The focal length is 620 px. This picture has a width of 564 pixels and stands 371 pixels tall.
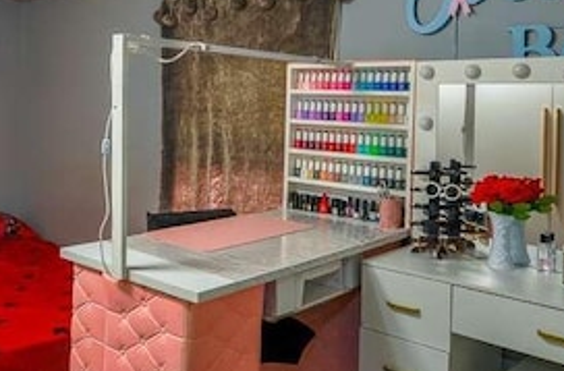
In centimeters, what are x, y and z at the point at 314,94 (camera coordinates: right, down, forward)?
(12, -39, 262)

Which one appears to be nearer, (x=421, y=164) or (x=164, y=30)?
(x=421, y=164)

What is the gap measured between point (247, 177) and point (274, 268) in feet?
4.25

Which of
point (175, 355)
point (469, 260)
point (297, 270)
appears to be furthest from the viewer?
point (469, 260)

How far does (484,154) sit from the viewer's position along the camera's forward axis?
2.32 meters

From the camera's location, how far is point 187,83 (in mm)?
3238

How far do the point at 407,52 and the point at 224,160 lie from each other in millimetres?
1069

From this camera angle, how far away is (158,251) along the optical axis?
1.87 meters

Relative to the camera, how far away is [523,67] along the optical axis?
2.07m

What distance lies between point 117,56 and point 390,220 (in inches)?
50.1

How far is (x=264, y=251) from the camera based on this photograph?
1.99 metres

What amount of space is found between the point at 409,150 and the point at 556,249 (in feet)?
1.80

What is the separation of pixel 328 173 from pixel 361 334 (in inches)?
28.5

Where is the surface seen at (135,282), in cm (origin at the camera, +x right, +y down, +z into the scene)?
(-39, 25, 160)

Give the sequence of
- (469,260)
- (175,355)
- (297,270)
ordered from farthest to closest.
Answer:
(469,260) > (297,270) > (175,355)

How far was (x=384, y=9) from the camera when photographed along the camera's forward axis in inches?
100

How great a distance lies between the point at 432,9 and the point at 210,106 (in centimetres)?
121

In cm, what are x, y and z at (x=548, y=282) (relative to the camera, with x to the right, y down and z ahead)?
(74, 27, 202)

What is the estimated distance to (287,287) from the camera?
1.87 meters

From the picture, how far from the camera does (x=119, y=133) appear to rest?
5.14ft

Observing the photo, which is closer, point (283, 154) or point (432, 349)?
point (432, 349)

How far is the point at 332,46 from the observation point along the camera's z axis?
8.87 ft

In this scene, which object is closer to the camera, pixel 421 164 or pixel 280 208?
pixel 421 164
